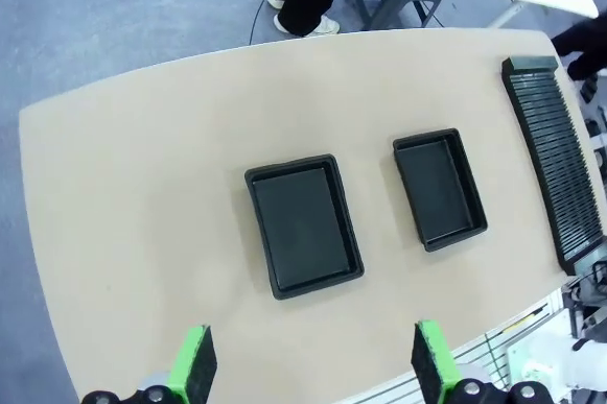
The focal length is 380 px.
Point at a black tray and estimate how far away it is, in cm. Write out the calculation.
Location: (311, 253)
Endpoints: (289, 163), (320, 289)
Size in the image = √((320 − 289)² + (289 − 163)²) = 130 px
Physical size ≈ 18.8 cm
Distance from the camera = focal length × physical size ÷ size in the image = 380 × 18.8 ÷ 130 = 55.0 cm
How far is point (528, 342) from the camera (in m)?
0.795
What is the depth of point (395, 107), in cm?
62.9
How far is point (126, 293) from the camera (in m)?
0.492
